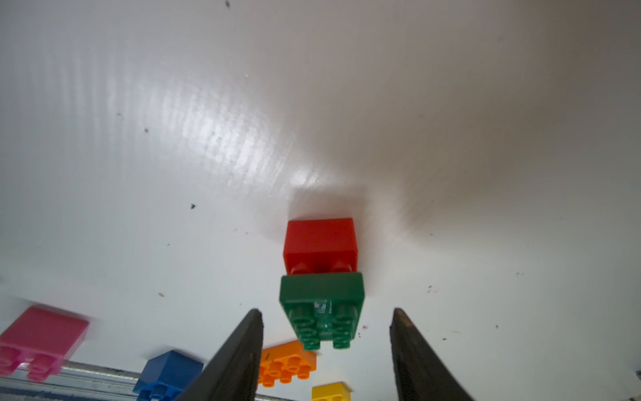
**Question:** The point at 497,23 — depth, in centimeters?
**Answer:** Roughly 7 cm.

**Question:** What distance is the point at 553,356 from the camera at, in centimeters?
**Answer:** Approximately 23 cm.

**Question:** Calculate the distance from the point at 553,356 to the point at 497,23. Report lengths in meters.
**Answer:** I get 0.32 m.

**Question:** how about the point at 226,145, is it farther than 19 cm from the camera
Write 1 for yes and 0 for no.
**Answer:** 0

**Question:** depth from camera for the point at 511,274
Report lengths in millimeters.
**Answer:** Maybe 146 mm.

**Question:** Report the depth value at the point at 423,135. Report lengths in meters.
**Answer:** It's roughly 0.09 m from the lens.

